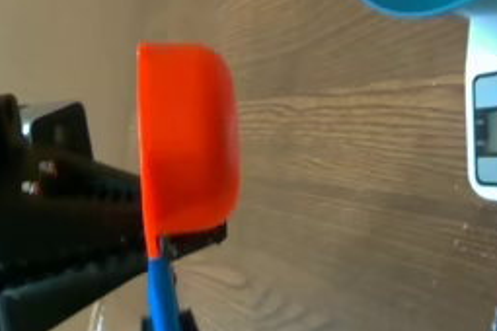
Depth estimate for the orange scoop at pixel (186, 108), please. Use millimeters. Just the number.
179
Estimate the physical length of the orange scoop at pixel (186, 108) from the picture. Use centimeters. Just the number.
5.5
